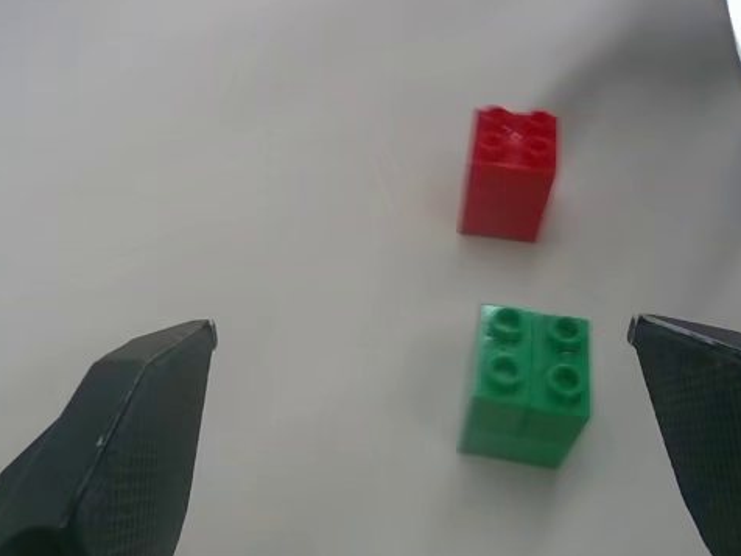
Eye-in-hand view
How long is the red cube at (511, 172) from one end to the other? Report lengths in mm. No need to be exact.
I make the red cube at (511, 172) about 48 millimetres.
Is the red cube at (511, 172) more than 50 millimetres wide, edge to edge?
no
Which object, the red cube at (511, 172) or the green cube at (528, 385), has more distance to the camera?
I think the red cube.
